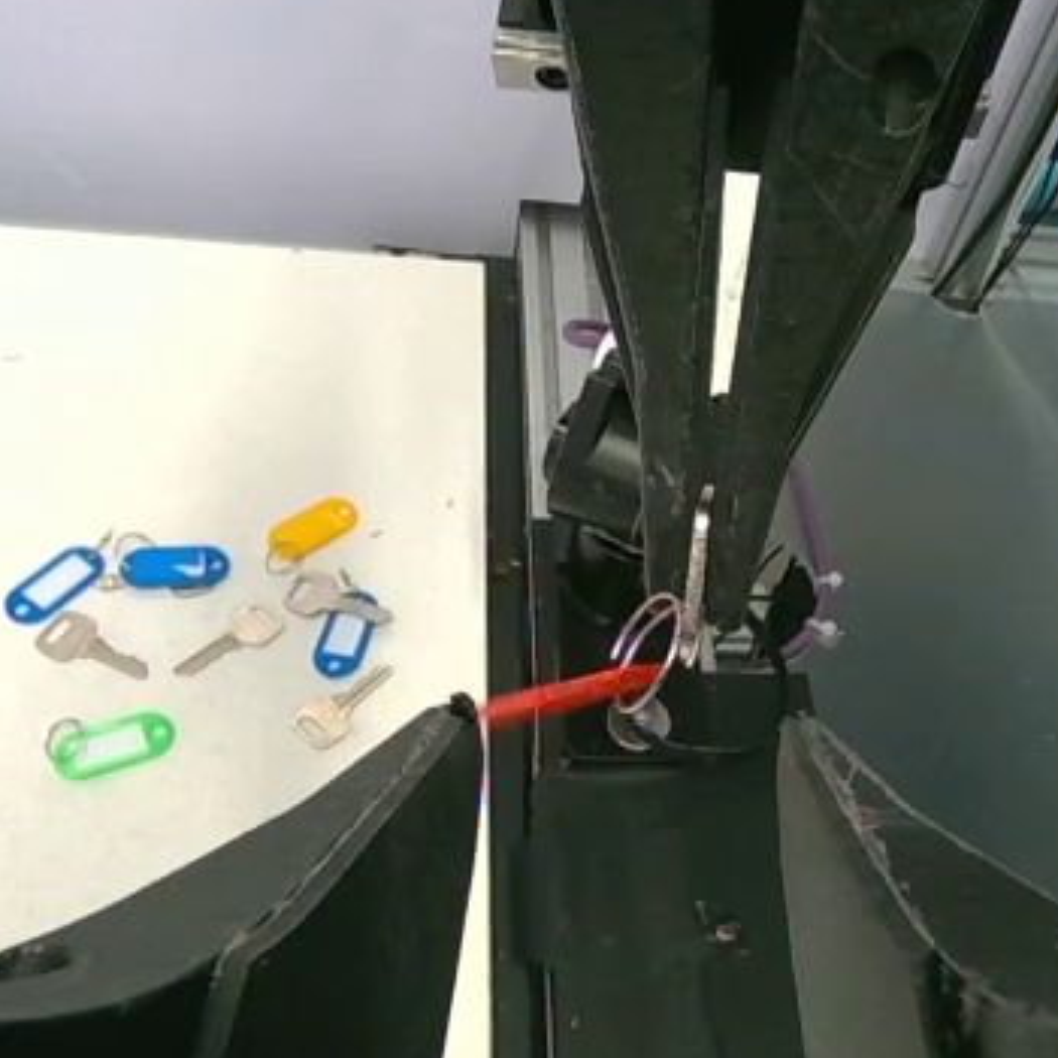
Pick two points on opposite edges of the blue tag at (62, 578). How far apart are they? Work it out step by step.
Physical size: about 4.9 cm
Edges: (9, 618), (99, 551)
Apparent size = sqrt((99 - 9)^2 + (618 - 551)^2) = 112 px
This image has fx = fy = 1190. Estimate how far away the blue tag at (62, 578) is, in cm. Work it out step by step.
Distance from the camera = focal length * physical size / apparent size = 1190 * 4.9 / 112 = 52.1 cm
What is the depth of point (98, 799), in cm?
49.7
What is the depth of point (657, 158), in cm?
14.4
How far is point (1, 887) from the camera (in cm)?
47.0
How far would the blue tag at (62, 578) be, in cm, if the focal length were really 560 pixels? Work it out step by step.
Distance from the camera = focal length * physical size / apparent size = 560 * 4.9 / 112 = 24.5 cm
